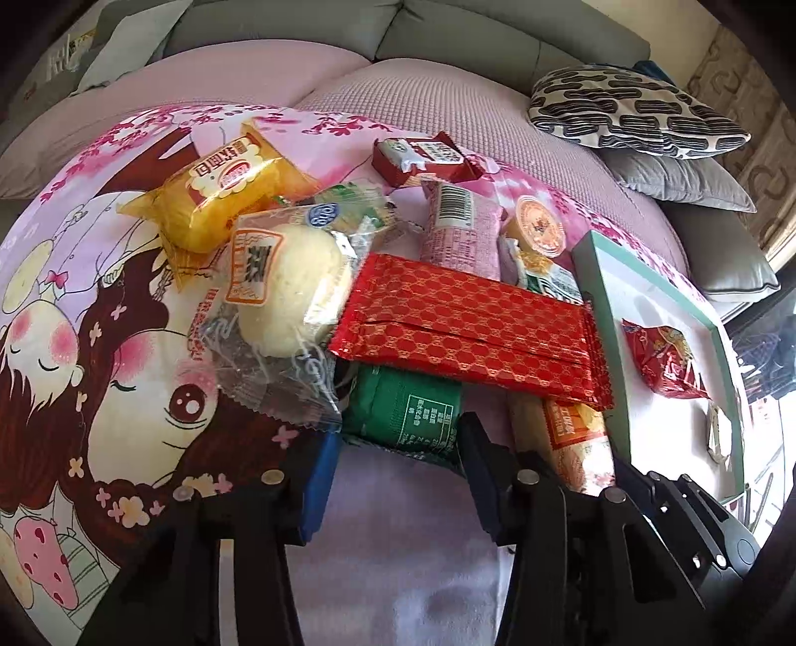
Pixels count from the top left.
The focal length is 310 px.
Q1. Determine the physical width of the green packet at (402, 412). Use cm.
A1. 4.1 centimeters

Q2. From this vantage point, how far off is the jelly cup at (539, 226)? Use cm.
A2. 18.3 centimeters

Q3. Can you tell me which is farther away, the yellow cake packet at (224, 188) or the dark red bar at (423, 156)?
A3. the dark red bar

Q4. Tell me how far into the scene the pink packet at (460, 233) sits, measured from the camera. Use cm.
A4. 15.3 centimeters

